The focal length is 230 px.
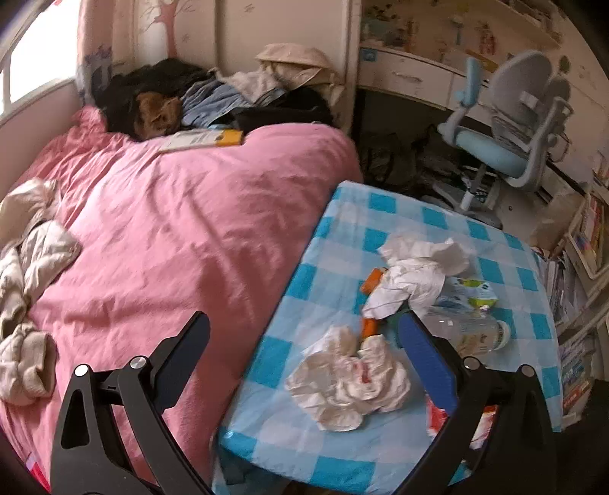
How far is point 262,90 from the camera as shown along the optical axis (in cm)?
65.0

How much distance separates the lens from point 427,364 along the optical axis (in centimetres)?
7.8

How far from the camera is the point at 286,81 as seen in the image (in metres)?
0.72

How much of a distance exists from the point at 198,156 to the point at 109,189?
0.735ft

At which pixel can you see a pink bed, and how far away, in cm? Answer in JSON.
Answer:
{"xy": [171, 236], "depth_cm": 28.1}

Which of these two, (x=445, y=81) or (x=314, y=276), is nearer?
(x=314, y=276)

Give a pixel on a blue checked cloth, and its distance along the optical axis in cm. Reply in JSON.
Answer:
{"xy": [343, 244], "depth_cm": 34.9}

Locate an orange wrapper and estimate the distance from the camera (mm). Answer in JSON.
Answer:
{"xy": [371, 280], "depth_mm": 287}

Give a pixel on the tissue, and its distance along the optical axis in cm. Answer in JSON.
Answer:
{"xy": [346, 385], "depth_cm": 18.9}

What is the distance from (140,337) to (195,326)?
166 millimetres

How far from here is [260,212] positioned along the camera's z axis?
0.33 meters

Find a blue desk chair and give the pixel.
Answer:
[506,133]

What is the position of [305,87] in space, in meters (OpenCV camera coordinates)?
(0.011, -0.624, 0.757)

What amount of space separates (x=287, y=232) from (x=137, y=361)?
0.938 ft

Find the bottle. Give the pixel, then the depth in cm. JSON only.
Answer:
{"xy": [468, 331], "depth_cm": 18.2}

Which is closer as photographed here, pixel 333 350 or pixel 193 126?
pixel 333 350

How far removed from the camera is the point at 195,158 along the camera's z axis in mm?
454

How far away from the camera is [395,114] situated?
125.9 centimetres

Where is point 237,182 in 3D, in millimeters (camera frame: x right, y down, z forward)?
(-105, -105, 360)

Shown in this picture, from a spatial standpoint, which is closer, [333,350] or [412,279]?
[333,350]

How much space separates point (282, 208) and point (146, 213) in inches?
8.93

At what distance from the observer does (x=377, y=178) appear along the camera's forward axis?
4.283 feet

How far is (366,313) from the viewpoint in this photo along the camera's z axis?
0.835 ft
